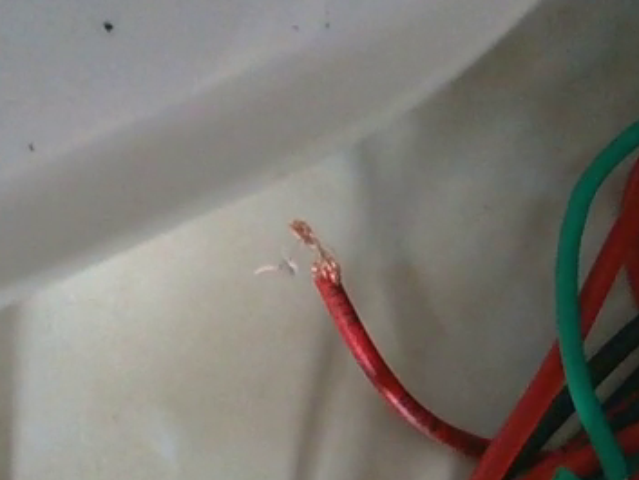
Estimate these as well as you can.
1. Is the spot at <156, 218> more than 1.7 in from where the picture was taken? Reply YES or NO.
YES
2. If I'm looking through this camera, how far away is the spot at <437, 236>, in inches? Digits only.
4.3
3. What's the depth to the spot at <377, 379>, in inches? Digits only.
4.1
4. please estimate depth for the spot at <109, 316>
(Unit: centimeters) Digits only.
9.9
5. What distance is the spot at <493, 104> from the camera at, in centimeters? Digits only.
11.4
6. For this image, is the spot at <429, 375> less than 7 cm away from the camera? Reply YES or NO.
NO
